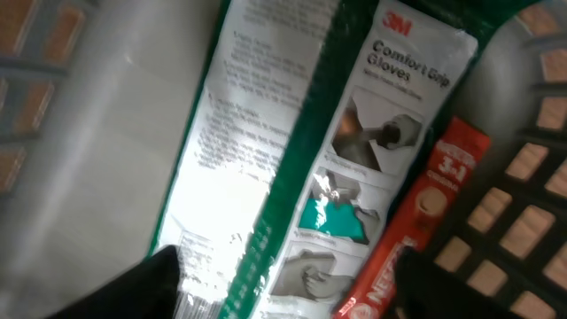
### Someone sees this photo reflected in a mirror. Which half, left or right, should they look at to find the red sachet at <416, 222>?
Left

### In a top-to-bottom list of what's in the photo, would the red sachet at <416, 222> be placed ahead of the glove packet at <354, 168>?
No

